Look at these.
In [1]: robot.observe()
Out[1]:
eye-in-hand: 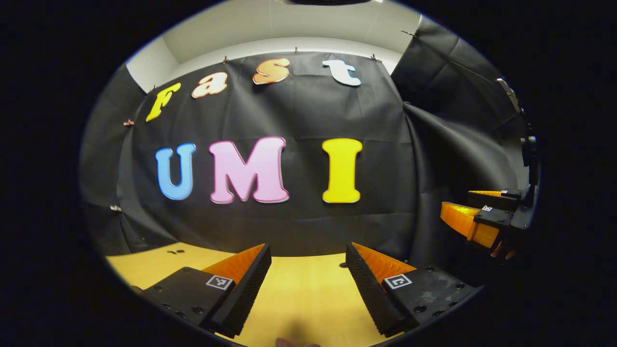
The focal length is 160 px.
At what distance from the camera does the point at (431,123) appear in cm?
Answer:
Looks like 53.5 centimeters.
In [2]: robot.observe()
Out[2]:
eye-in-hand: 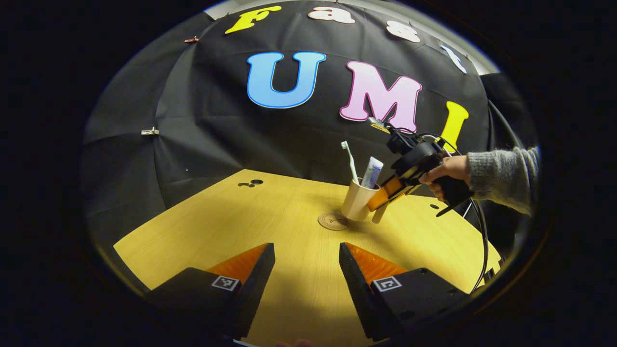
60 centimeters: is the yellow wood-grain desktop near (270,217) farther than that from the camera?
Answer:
No.
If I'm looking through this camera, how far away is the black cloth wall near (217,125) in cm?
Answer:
Around 57.2 centimeters.
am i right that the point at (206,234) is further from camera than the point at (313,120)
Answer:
No.
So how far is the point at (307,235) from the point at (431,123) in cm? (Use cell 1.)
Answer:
It's about 87.5 centimeters.
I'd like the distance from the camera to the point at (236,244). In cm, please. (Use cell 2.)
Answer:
27.9 centimeters from the camera.
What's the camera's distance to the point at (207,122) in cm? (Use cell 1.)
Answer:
I'd say 61.8 centimeters.
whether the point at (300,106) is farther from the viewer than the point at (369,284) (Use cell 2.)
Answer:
Yes.
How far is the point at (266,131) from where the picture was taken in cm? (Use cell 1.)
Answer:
Estimated at 64.9 centimeters.
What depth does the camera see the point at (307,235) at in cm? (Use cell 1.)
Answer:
Depth: 66.7 centimeters.
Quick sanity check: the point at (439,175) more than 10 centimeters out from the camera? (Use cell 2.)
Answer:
Yes.
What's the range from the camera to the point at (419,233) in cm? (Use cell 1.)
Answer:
Roughly 59.3 centimeters from the viewpoint.
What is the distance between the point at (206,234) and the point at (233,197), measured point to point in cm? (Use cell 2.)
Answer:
My estimate is 21.0 centimeters.
